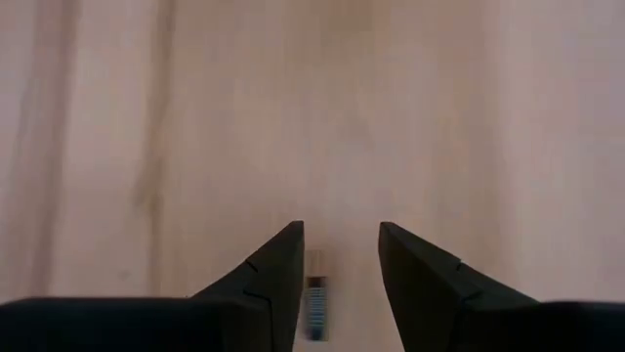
(1) distance camera the small ribbed battery at pixel [316, 303]
(Unit: cm) Just the number.
Solution: 16.0
(2) What distance separates the point at [470, 220] from the camera, in cm? Just the number.
Solution: 18.0
(3) What's the depth to the point at [105, 46], in cm? Just the number.
Solution: 16.8
